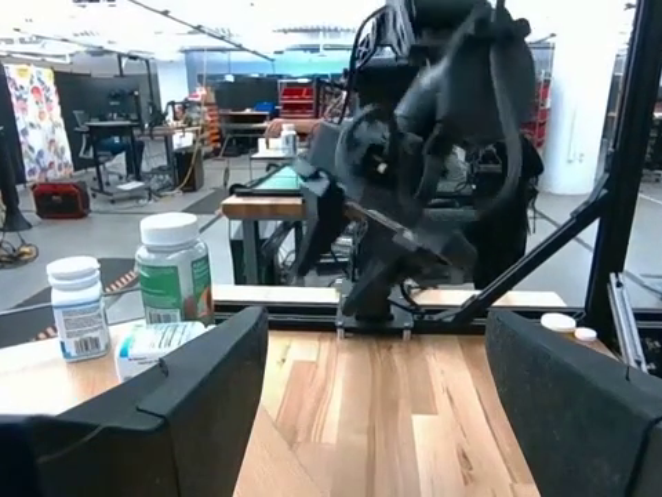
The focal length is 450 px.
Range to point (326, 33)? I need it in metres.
It's 5.157 metres away.
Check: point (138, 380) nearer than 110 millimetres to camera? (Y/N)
Y
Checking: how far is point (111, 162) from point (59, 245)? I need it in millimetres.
Estimated: 1971 millimetres.
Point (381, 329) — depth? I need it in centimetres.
The depth is 72.3 centimetres.
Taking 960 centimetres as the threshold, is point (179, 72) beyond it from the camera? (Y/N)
N
